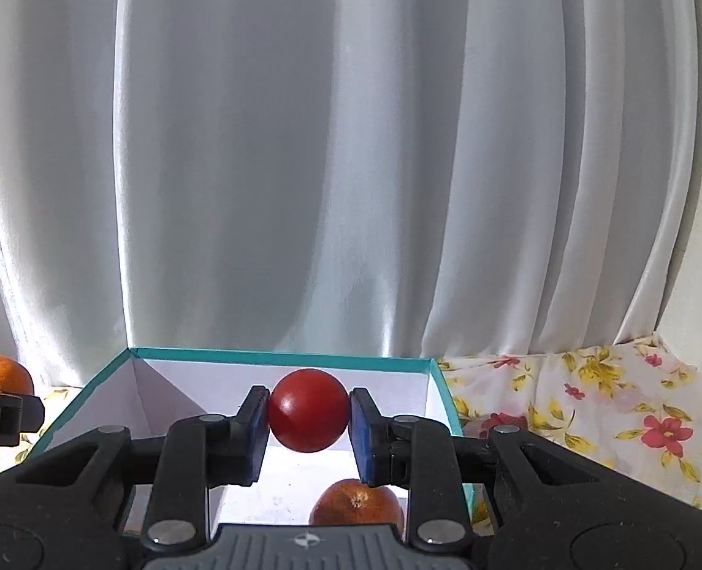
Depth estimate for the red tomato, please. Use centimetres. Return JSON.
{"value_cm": 12.8}
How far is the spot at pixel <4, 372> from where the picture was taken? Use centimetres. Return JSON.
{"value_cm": 17.4}
